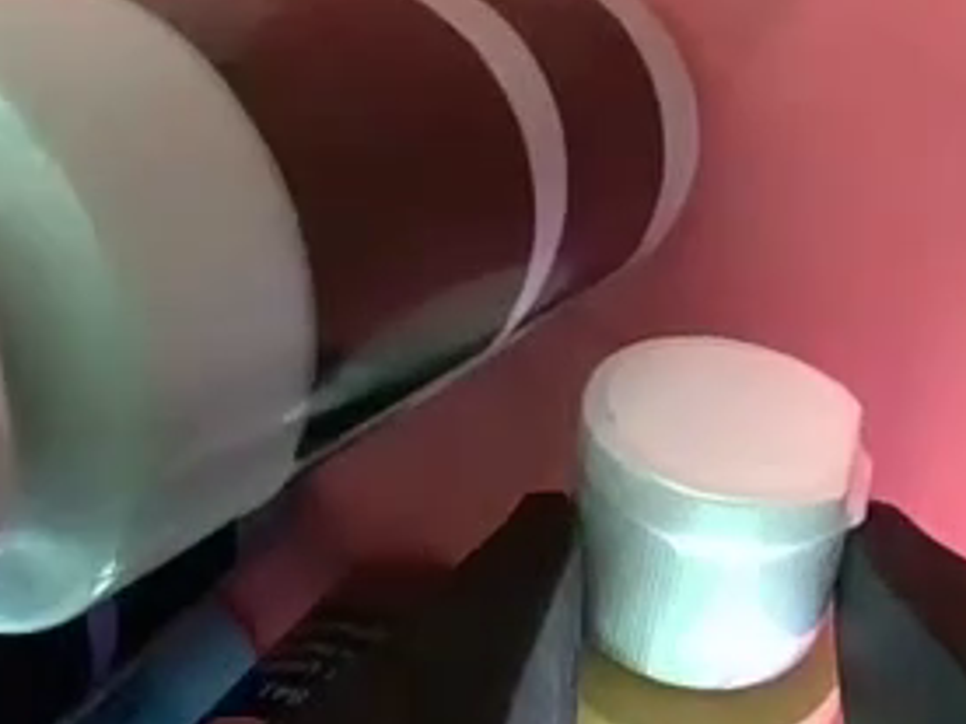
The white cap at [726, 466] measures 23 mm across.
